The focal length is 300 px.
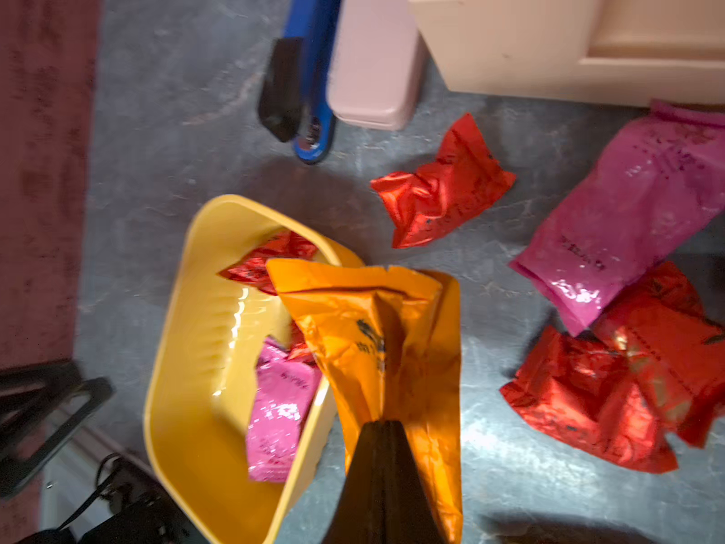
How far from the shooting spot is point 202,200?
1.164 ft

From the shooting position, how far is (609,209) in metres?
0.15

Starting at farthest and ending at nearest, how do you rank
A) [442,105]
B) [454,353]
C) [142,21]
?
1. [142,21]
2. [442,105]
3. [454,353]

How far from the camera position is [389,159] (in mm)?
248

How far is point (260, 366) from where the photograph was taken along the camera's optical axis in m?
0.26

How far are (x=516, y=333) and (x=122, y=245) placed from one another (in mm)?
490

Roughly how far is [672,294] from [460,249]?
118 mm

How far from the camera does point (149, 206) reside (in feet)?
1.32

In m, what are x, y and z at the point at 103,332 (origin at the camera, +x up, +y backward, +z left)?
(-0.080, -0.455, 0.364)

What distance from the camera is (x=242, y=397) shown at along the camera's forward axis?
0.32 meters

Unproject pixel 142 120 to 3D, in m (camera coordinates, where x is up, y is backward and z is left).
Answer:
(0.182, -0.407, 0.281)

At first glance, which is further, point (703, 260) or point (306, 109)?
point (306, 109)

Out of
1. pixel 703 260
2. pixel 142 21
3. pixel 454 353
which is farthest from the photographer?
pixel 142 21

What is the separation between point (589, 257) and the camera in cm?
15.7

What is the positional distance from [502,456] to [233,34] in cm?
44.3

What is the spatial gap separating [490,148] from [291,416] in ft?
0.78

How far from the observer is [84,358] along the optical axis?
1.574ft

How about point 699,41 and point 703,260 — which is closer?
point 699,41

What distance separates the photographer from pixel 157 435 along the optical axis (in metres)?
0.29

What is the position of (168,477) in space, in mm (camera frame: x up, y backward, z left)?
(-166, -277, 167)

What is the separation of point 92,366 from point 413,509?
576 mm

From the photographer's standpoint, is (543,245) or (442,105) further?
(442,105)

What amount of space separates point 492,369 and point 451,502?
0.390 feet
